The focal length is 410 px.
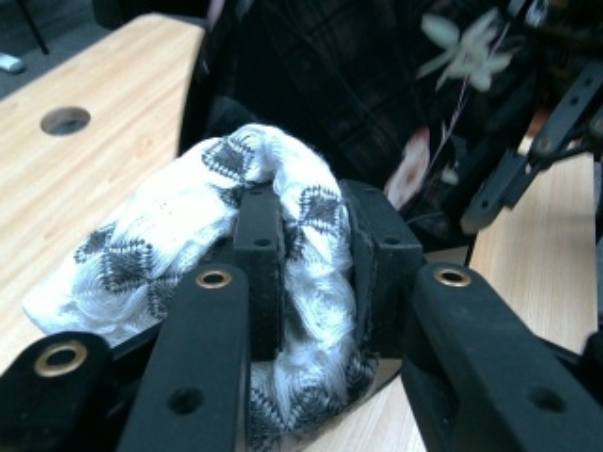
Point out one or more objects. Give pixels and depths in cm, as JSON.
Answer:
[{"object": "white patterned cloth", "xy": [166, 247], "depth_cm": 8.7}]

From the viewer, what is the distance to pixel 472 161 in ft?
0.56

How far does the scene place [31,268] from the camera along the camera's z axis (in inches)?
11.88

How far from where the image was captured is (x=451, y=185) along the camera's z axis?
17.4cm

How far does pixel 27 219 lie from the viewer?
0.33 metres

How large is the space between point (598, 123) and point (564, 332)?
205 millimetres

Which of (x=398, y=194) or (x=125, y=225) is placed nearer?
(x=125, y=225)

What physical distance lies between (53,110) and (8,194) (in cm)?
12.5

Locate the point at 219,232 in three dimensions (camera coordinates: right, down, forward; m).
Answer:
(-0.019, 0.001, 0.092)

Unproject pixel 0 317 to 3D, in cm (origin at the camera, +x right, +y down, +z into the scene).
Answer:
(-21.2, 6.4, 27.5)

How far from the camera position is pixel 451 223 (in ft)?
0.62

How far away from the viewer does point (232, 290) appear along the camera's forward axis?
6.9 centimetres

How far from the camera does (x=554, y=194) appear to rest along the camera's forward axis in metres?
0.41

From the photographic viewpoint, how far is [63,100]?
436mm

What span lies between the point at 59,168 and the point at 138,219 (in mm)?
344

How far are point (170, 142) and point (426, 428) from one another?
1.269ft

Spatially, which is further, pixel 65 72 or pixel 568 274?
pixel 65 72

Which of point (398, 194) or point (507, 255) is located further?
point (507, 255)
